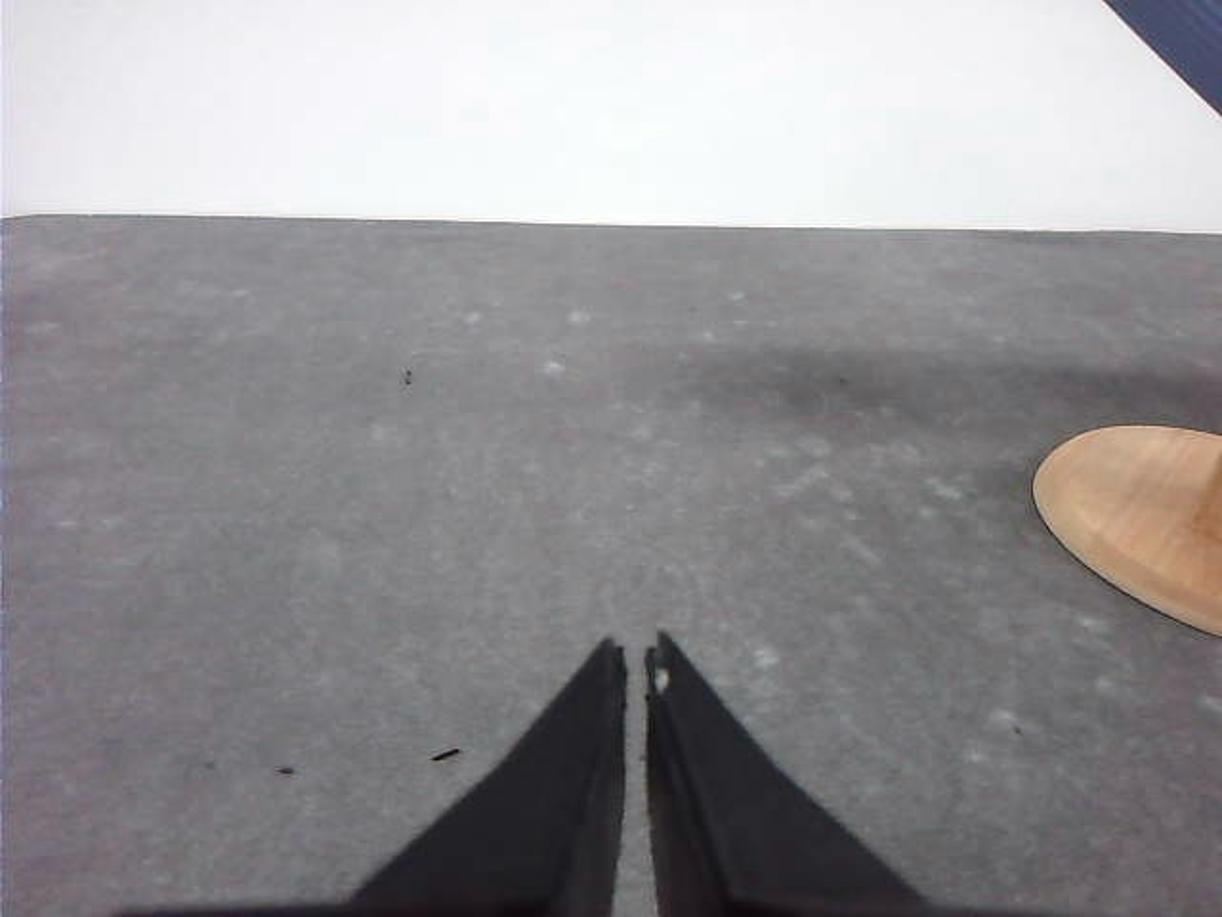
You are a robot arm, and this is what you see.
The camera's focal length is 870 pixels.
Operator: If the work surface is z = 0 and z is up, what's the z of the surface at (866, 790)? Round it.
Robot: 0 centimeters
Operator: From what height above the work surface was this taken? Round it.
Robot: 21 centimeters
